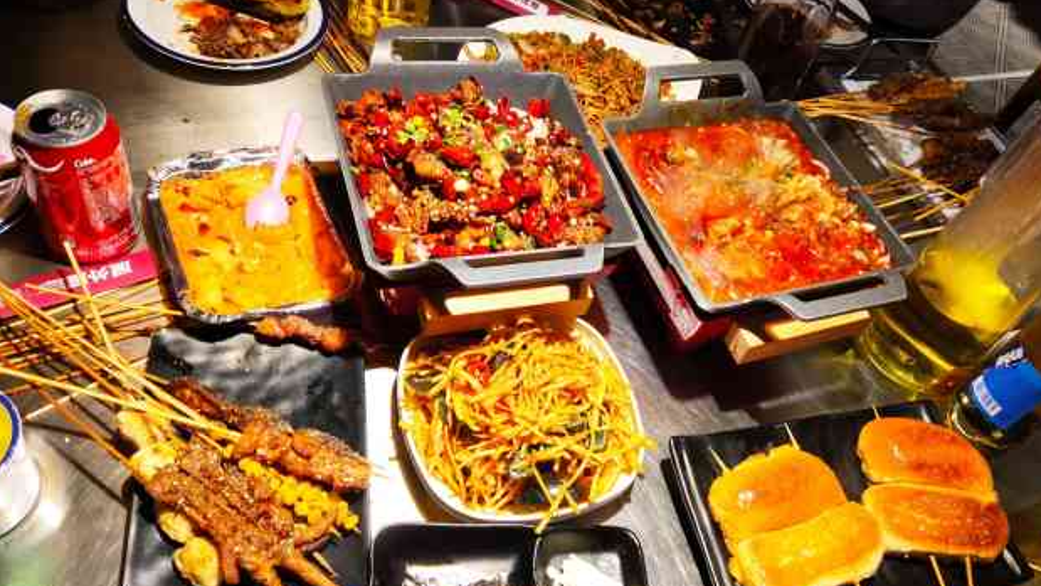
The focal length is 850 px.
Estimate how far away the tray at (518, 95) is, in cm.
67.1
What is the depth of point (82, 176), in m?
0.579
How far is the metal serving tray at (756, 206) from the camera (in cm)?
73.1
